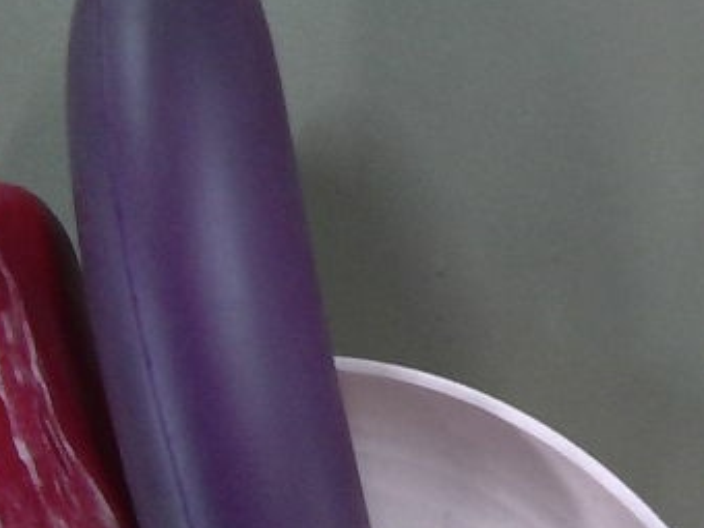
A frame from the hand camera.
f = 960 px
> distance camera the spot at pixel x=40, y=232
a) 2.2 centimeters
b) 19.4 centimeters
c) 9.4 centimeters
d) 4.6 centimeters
b
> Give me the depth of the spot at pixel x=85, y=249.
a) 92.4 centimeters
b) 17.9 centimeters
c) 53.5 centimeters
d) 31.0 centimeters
b
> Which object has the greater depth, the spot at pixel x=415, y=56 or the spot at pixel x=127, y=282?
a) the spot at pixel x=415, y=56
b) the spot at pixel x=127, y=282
a
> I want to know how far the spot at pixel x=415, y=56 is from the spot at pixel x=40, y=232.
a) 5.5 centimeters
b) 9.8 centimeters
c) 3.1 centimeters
b
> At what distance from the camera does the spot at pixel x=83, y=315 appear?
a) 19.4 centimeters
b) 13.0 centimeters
a
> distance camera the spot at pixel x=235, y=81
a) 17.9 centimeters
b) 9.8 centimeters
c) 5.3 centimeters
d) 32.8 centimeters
a
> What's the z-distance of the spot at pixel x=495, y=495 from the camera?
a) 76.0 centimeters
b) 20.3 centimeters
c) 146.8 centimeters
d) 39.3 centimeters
b
